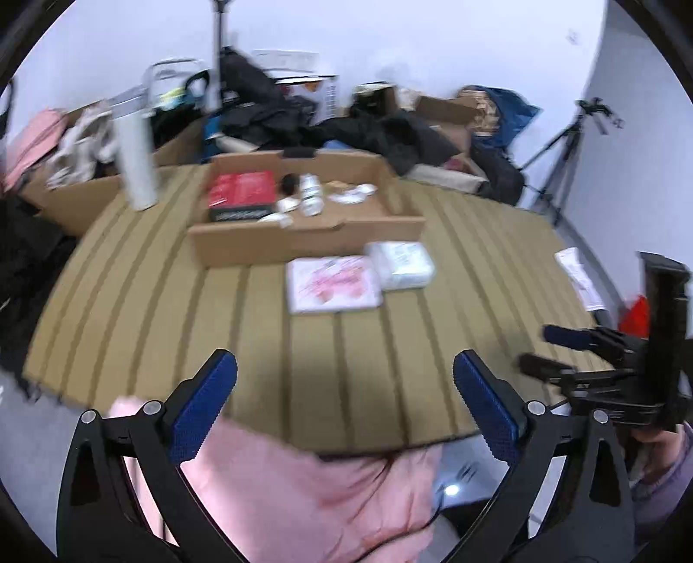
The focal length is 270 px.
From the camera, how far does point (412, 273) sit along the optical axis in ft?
1.07

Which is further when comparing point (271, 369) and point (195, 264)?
point (195, 264)

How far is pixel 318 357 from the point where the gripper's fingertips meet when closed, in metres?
0.15

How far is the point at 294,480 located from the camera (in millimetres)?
153

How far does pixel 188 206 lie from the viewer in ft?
1.31

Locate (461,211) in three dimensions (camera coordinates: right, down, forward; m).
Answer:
(0.258, -0.144, 0.539)

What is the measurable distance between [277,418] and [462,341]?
0.24 meters

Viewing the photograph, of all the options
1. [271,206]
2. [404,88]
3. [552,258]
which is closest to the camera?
[271,206]

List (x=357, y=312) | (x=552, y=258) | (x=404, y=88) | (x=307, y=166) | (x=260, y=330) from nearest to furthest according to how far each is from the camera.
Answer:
(x=260, y=330)
(x=357, y=312)
(x=307, y=166)
(x=552, y=258)
(x=404, y=88)

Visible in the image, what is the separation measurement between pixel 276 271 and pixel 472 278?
11.95 inches

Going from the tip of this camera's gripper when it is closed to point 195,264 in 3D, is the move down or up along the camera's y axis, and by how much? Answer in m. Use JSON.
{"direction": "up", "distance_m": 0.050}

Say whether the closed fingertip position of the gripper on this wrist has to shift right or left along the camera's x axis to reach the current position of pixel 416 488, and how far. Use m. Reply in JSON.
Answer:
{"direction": "right", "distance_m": 0.062}

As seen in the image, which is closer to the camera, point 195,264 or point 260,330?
point 260,330

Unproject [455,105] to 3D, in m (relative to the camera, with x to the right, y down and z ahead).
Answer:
(0.300, -0.460, 0.570)

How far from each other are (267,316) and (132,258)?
0.780 feet

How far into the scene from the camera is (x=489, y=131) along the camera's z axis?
0.83 meters

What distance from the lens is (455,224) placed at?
49.8cm

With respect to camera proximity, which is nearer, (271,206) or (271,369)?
(271,369)

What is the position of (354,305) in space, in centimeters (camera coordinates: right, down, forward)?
(1.2, 3.3, 30.9)

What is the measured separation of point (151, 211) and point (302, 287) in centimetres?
32.8

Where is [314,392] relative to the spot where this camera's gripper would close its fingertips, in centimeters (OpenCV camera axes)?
(-3.0, 8.1, 11.6)

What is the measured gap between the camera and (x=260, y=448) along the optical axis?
0.17 m

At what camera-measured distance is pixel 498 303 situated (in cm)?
37.4

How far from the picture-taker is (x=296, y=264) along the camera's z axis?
32.7cm

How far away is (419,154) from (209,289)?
53.8 centimetres

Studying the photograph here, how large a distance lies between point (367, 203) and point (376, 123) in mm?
247

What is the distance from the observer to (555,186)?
37.31 inches
